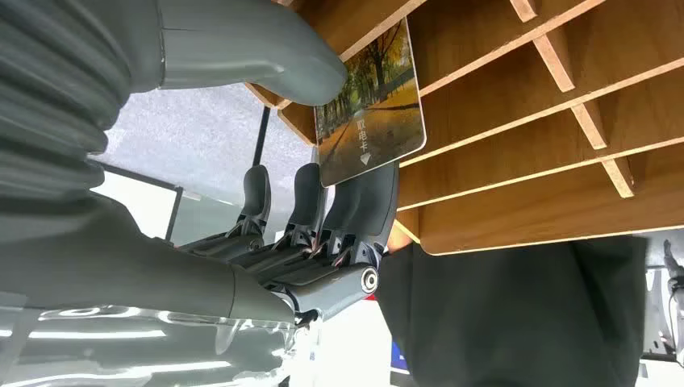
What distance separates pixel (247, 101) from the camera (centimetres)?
167 centimetres.
